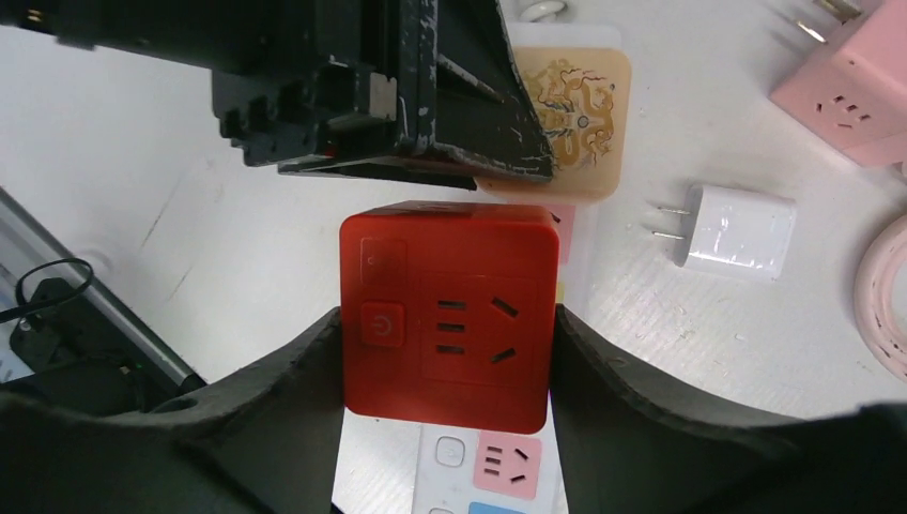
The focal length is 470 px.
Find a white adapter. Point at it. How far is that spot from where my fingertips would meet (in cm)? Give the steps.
Where the fingertips would meet: pixel (450, 310), depth ≈ 14.9 cm
White adapter: pixel (738, 222), depth ≈ 21.6 cm
Forward = object depth − fingertip depth = 21.6 − 14.9 = 6.7 cm
Right of the fingertips ≈ 13.4 cm
Down from the fingertips ≈ -3.3 cm
Distance = √(forward² + right² + down²) = √(6.7² + 13.4² + (-3.3)²) = 15.3 cm
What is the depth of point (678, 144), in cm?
24.4
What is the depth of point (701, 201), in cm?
21.9
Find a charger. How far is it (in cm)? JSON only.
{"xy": [842, 95], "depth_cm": 19.2}
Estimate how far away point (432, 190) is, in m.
0.27
